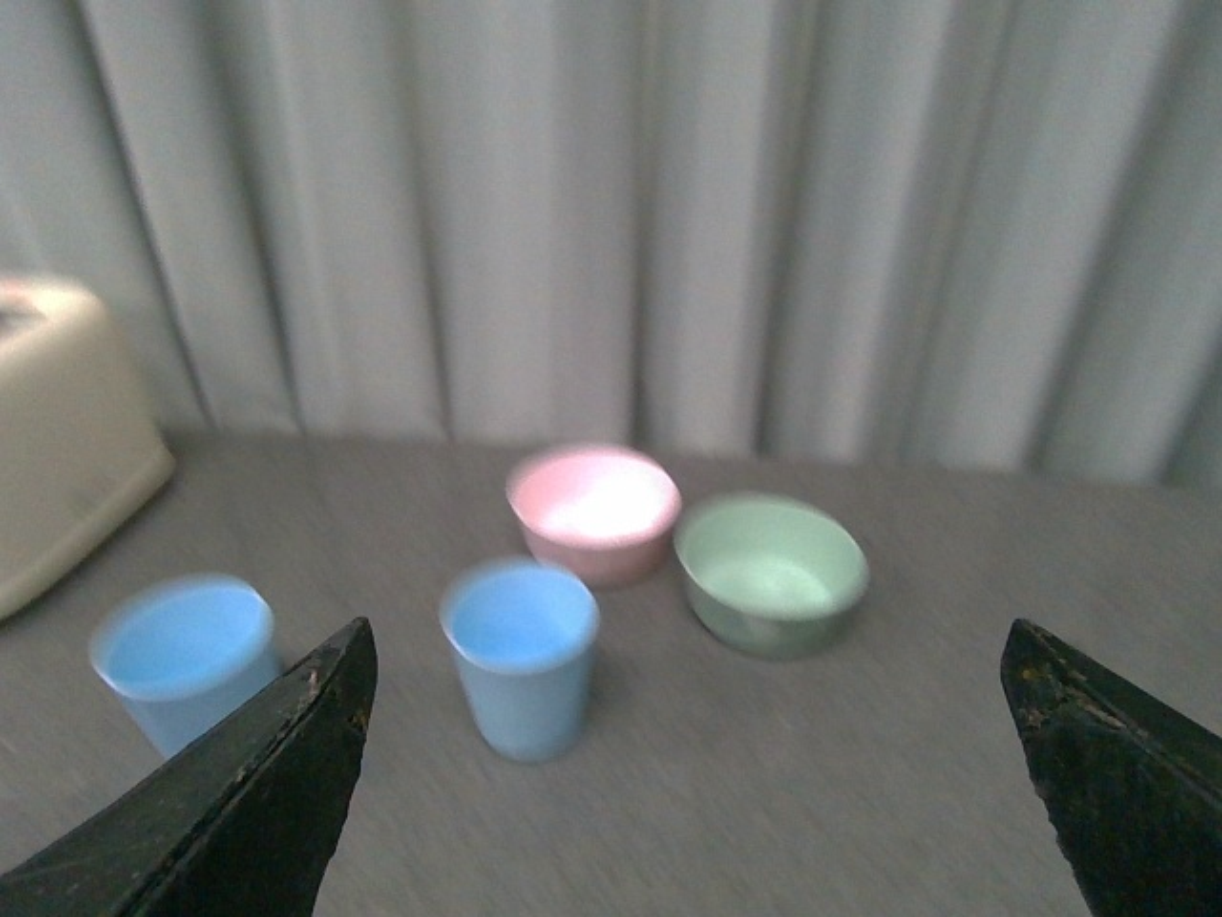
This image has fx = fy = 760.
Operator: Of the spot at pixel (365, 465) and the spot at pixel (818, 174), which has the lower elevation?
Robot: The spot at pixel (365, 465).
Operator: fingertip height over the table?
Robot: 10.9 in.
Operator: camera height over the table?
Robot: 13.7 in.
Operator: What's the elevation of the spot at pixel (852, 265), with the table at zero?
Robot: 6.6 in.
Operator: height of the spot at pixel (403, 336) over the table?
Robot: 4.1 in.
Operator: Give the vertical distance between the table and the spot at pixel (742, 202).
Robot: 8.7 in.
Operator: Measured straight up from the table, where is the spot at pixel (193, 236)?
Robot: 7.6 in.
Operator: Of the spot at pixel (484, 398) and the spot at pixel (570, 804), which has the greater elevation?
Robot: The spot at pixel (484, 398).
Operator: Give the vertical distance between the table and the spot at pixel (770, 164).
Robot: 9.8 in.
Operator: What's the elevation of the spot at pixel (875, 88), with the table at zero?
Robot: 11.8 in.
